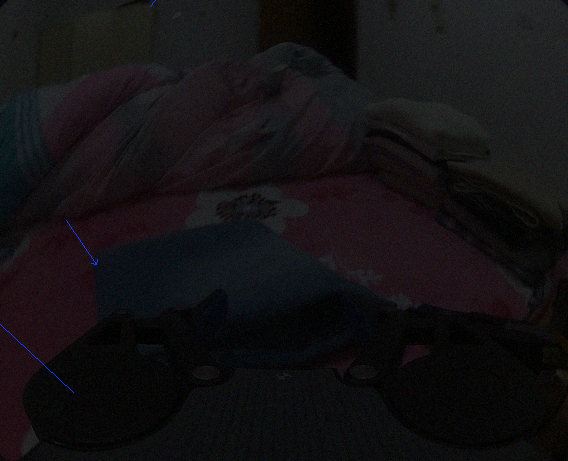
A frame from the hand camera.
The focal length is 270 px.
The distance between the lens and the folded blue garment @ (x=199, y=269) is 26.0 centimeters.
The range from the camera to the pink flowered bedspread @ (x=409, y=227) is 44.9 centimeters.
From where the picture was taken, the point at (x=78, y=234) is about 41.9 centimeters away.
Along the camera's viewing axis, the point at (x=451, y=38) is 100.8 centimeters out.
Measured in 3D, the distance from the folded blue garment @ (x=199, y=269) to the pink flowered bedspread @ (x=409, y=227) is 36.6 centimeters.
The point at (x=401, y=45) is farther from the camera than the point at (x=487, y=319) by 113.6 centimeters.
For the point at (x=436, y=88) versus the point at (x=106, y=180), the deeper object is the point at (x=436, y=88).
